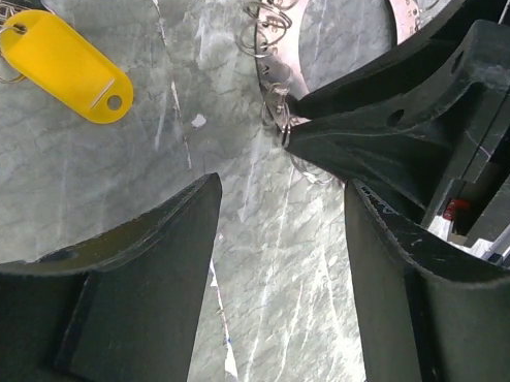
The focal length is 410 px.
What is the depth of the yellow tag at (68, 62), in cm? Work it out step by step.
Physical size: about 2.2 cm
Edge pixels: (48, 91), (85, 40)
Apparent size = sqrt((85 - 48)^2 + (91 - 40)^2) = 63 px
Distance = focal length * physical size / apparent size = 410 * 2.2 / 63 = 14.3 cm
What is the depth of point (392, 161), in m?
0.17
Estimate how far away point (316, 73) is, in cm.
22.9
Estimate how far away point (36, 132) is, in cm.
14.1
